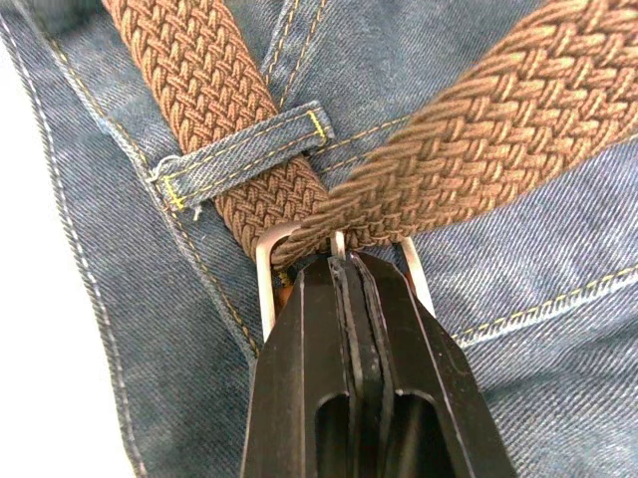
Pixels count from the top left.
Prompt: Estimate the real-world distance between the spot at pixel (x=113, y=178) and the buckle at (x=267, y=273).
Response: 5.2 cm.

Prompt: Estimate the real-world distance between the spot at pixel (x=420, y=88) and the spot at pixel (x=92, y=69).
Response: 9.3 cm.

Prompt: Estimate the real-world distance between the spot at pixel (x=274, y=254) and the spot at pixel (x=442, y=338).
Response: 4.2 cm.

Prompt: Estimate the real-world distance between the spot at pixel (x=130, y=68) and the spot at pixel (x=111, y=109).
Response: 1.4 cm.

Prompt: Camera distance of the buckle at (x=267, y=273)?
Response: 8.8 cm.

Prompt: From the camera's point of view, is the spot at pixel (x=113, y=178) more than 20 cm away?
Response: Nope.

